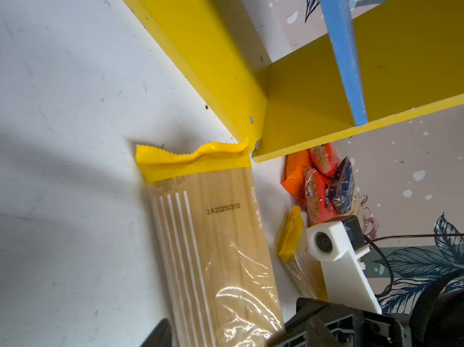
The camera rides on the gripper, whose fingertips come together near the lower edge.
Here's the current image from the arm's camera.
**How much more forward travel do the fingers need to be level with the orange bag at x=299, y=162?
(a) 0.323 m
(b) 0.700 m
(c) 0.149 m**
a

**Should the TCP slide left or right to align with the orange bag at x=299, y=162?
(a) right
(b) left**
a

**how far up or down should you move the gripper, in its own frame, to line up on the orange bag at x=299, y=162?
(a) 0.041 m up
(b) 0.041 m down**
b

